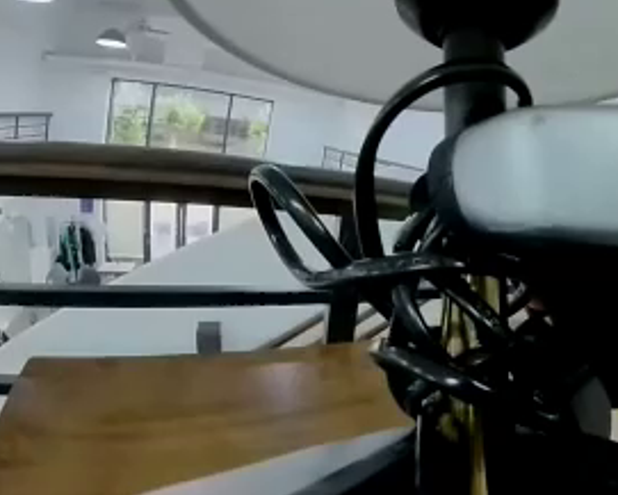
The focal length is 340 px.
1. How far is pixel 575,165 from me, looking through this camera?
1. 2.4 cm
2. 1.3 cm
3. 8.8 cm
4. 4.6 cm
4
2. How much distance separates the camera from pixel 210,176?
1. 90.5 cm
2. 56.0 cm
2
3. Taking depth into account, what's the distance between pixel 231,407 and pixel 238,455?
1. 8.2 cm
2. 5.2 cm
1
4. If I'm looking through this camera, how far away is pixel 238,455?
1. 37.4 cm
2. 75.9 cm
1
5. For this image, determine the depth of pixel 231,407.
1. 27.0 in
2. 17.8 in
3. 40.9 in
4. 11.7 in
2
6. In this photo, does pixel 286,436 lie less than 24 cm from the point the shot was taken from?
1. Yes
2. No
2
